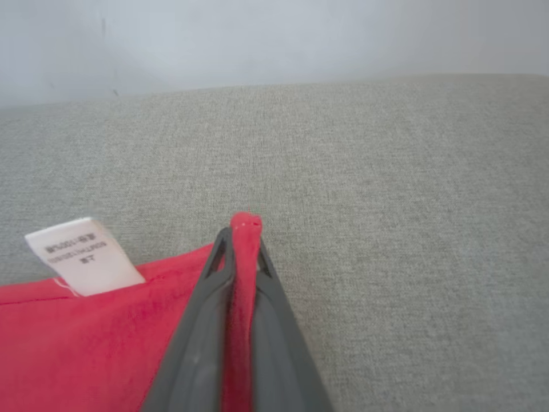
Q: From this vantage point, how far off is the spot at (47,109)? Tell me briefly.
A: Its depth is about 22cm.
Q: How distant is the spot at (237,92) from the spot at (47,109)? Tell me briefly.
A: Close to 16cm.
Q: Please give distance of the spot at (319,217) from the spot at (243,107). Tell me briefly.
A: Around 11cm, point to point.
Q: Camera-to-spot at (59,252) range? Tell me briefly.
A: That's 9cm.
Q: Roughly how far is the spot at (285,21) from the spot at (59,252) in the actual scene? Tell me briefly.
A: It comes to 35cm.
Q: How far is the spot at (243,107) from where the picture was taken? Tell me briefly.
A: Its depth is about 21cm.
